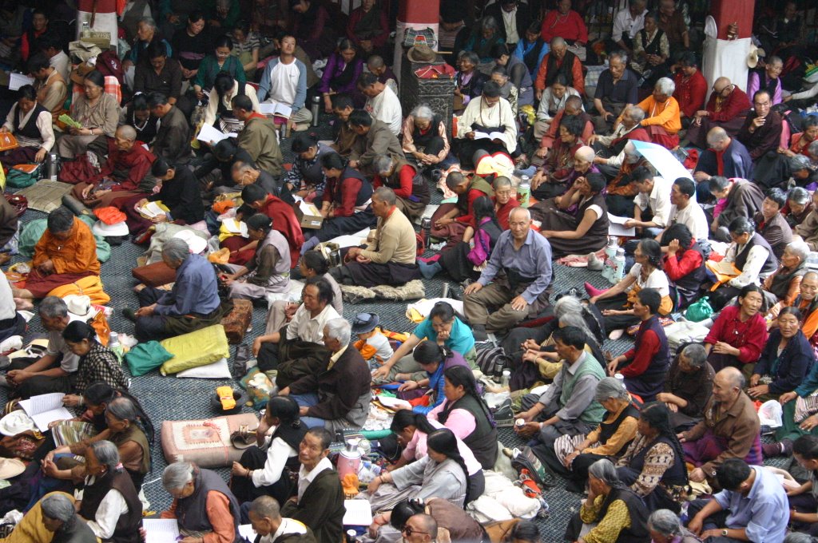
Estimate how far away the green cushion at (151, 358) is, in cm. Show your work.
Edge pixels: (130, 374), (172, 353)
Physical size ≈ 36.6 cm
Size in the image = √((172 - 130)² + (374 - 353)²) = 47 px
Focal length ≈ 1230 px
Depth = focal length × physical size / size in the image = 1230 × 36.6 / 47 = 957.8 cm
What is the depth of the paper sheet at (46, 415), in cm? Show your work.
Edge pixels: (23, 410), (64, 393)
Physical size ≈ 31.8 cm
Size in the image = √((64 - 23)² + (410 - 393)²) = 44 px
Depth = focal length × physical size / size in the image = 1230 × 31.8 / 44 = 889.0 cm
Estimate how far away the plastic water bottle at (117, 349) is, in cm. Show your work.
Edge pixels: (110, 331), (122, 362)
Physical size ≈ 26.4 cm
Size in the image = √((122 - 110)² + (362 - 331)²) = 33 px
Depth = focal length × physical size / size in the image = 1230 × 26.4 / 33 = 984.0 cm
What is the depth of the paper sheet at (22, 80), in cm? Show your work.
Edge pixels: (8, 81), (34, 81)
Physical size ≈ 28.5 cm
Size in the image = 34 - 8 = 26 px
Depth = focal length × physical size / size in the image = 1230 × 28.5 / 26 = 1348.3 cm
